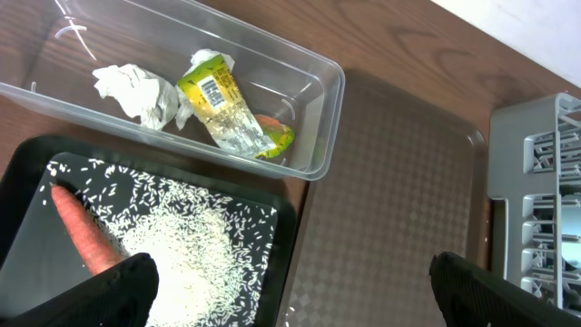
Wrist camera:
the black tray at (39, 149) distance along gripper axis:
20 centimeters
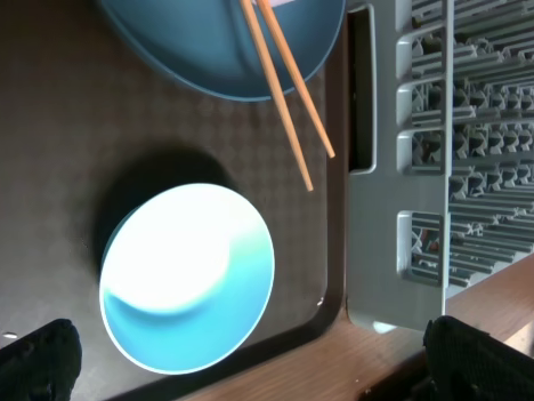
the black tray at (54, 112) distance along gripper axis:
15 centimeters
